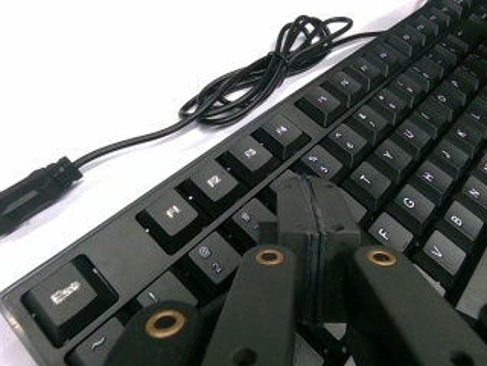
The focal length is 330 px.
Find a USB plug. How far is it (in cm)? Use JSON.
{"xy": [12, 205], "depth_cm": 11.6}
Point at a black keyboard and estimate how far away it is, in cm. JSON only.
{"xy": [445, 122], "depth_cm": 16.3}
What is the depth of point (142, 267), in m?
0.103
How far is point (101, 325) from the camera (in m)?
0.094
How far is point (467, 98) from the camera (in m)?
0.179
